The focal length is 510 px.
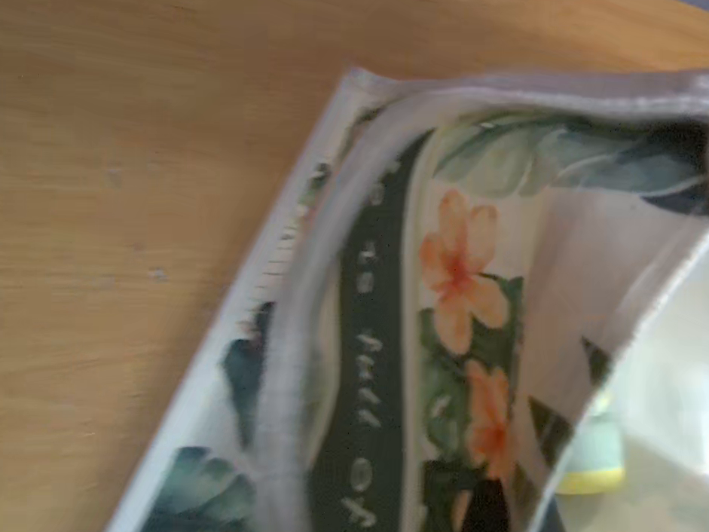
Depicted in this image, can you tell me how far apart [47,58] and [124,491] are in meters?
0.23

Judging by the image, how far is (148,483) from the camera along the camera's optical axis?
314 mm

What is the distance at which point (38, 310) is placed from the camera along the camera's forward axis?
1.063 feet

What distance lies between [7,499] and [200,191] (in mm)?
165

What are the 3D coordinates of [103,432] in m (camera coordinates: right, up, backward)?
(-0.122, -0.078, -0.318)

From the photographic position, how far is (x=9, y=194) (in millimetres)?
331

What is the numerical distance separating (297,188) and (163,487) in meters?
0.17

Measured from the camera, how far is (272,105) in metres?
0.36

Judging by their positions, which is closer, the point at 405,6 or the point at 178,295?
the point at 178,295

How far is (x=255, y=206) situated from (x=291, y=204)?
2.1cm

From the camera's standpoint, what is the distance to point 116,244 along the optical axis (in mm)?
334

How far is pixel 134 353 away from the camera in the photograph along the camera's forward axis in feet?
1.07

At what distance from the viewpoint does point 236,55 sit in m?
0.36

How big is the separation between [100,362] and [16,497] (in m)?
0.06

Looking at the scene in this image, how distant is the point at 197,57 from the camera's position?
361mm

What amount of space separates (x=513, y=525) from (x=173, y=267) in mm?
290

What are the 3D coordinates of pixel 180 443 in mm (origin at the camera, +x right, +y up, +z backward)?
(-87, -87, -319)

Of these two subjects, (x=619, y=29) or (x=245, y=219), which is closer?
(x=245, y=219)

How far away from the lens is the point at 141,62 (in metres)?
0.35

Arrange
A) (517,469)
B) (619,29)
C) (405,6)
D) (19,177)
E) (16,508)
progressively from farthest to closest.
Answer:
(619,29) → (405,6) → (19,177) → (16,508) → (517,469)

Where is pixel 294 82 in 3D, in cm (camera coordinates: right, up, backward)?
(-3.9, 12.1, -36.9)

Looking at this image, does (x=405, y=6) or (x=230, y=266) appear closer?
(x=230, y=266)

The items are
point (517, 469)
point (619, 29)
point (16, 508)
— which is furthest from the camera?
point (619, 29)
